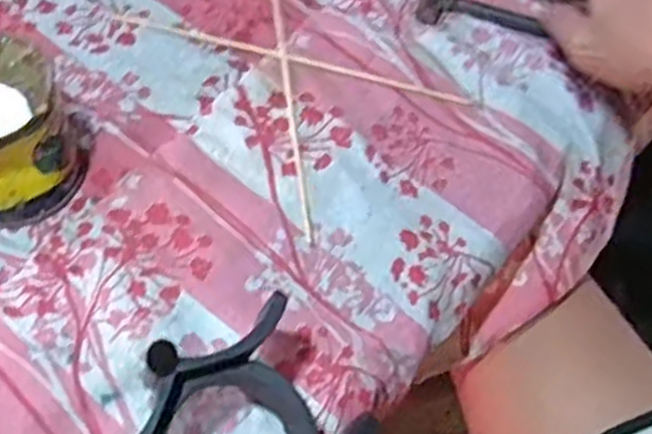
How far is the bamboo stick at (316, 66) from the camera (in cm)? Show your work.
Endpoints: (114, 15), (473, 103)
Real size: about 23.2 cm
Size in pixels = sqrt((473 - 114)^2 + (103 - 15)^2) = 370 px
Focal length: about 810 px
Distance from the camera = focal length * real size / size in pixels = 810 * 23.2 / 370 = 50.8 cm
